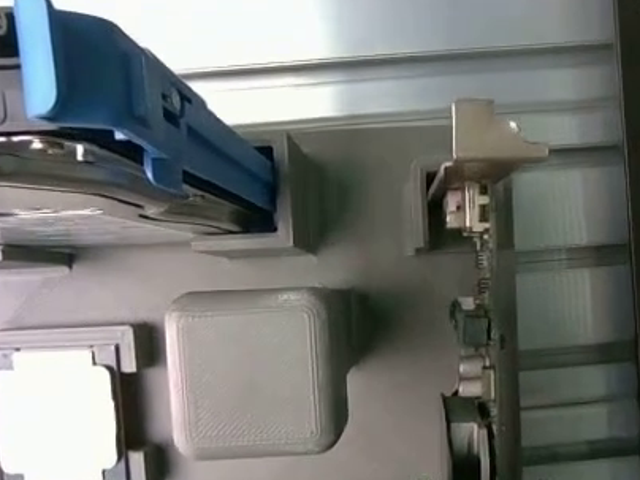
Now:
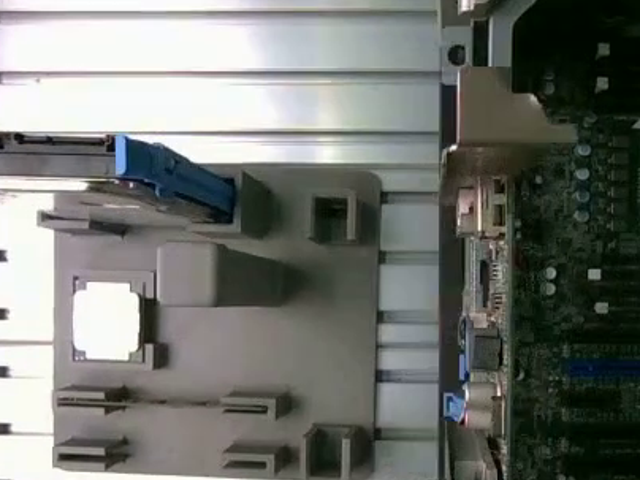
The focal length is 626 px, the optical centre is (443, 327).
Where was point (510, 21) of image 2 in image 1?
out of view
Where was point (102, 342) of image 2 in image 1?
[50, 458]
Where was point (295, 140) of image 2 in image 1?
[356, 79]
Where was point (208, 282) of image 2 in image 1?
[312, 396]
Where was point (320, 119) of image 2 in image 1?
[397, 40]
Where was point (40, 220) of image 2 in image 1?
out of view
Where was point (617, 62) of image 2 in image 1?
out of view
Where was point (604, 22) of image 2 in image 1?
out of view
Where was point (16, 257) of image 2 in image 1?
out of view
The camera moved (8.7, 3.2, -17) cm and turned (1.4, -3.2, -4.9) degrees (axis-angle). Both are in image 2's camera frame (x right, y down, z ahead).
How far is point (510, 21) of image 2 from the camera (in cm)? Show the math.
Match in image 1: out of view, so can't triangulate
Estimated depth ≈ 26.0 cm
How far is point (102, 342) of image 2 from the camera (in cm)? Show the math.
Match in image 1: (50, 458)
Lens distortion: small
Corrected for the turn = (50, 458) rotated by (-1.4, 3.2, 4.9) degrees = (85, 438)
Parallax in y = 438 − 342 = 96 px
Pixels from centre = 438 − 327 = 111 px
Depth = (focal length × move down − pixels from centre × move ahead) / parallax = (626 × 3.2 − 111 × (-17)) / 96 = (2003.2 − (-1887)) / 96 = 3890.2 / 96 = 40.5 cm
